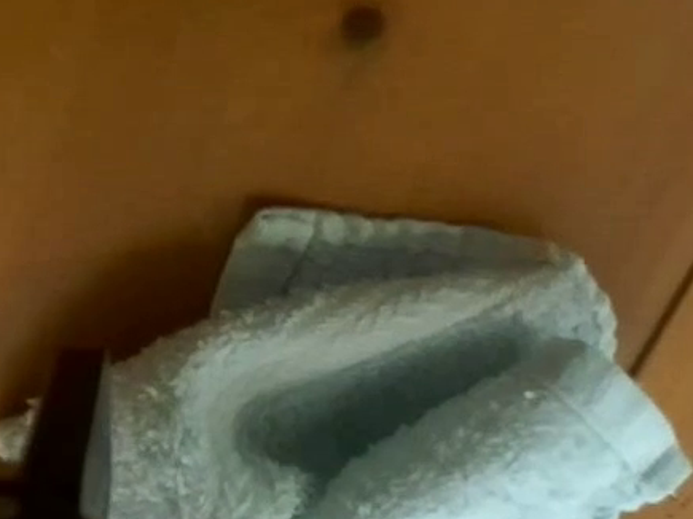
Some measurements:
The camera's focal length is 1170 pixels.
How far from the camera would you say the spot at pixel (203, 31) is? About 235 mm.
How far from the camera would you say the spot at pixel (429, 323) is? About 259 mm.
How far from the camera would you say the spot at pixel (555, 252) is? About 278 mm.
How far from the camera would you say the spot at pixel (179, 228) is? About 252 mm.
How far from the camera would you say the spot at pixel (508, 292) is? About 262 mm.
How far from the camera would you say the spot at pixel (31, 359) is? About 255 mm.
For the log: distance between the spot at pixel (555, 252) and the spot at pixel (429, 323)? About 39 mm apart.
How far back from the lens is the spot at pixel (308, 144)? It's 252 mm away.
